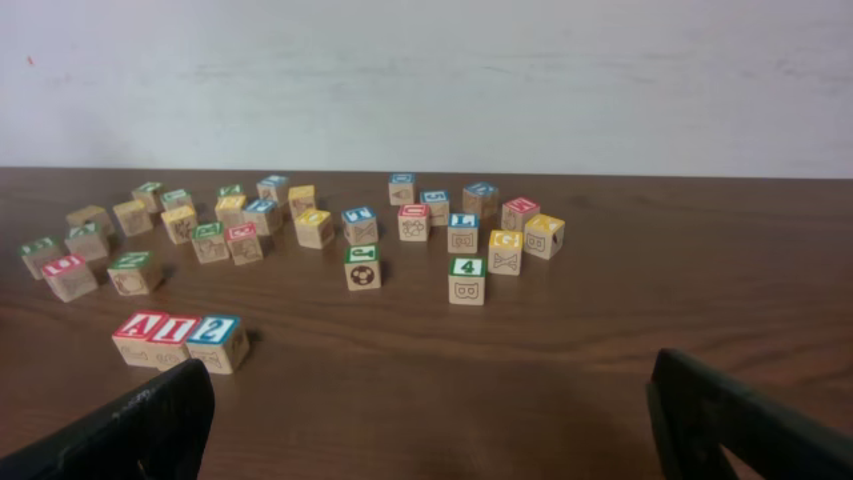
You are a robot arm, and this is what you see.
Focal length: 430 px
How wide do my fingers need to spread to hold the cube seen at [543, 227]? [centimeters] 4.2 cm
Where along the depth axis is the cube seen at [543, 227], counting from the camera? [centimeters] Estimated at 42.0 cm.
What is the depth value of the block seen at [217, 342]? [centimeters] I'd estimate 30.3 cm.
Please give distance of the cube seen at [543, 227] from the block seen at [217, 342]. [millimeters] My estimate is 298 mm.
